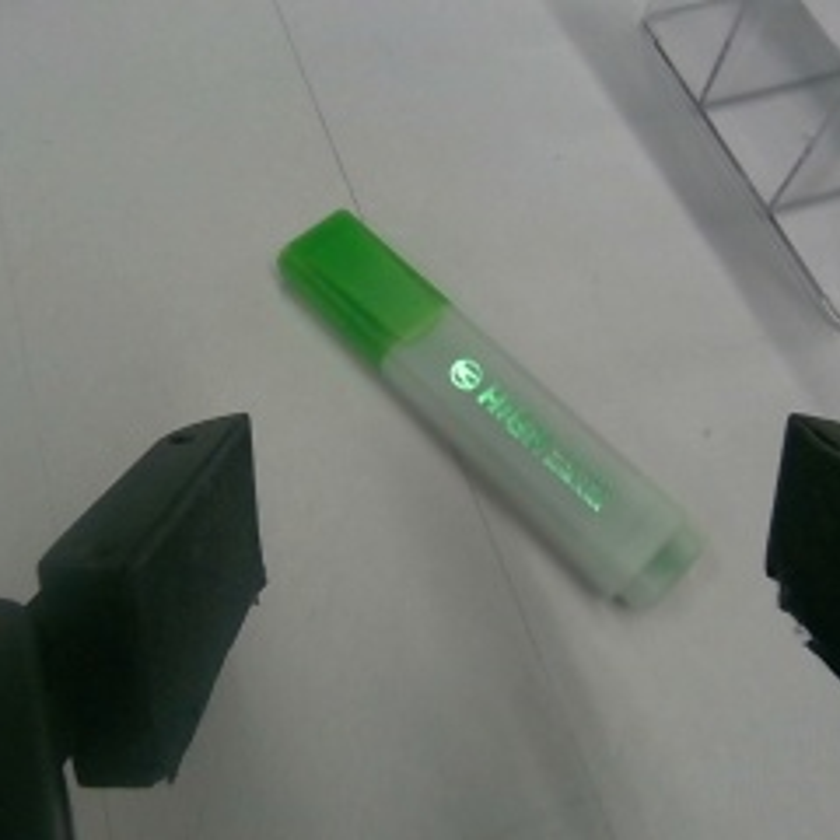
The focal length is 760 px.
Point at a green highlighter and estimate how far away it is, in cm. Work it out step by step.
Location: (586, 498)
Opposite edges: (313, 231), (670, 582)
Apparent size = √((670 - 313)² + (582 - 231)²) = 501 px
Physical size ≈ 11.6 cm
Distance from the camera = focal length · physical size / apparent size = 760 · 11.6 / 501 = 17.6 cm
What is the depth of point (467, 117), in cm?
22.4
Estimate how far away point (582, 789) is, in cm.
15.5
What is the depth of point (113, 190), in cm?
20.6
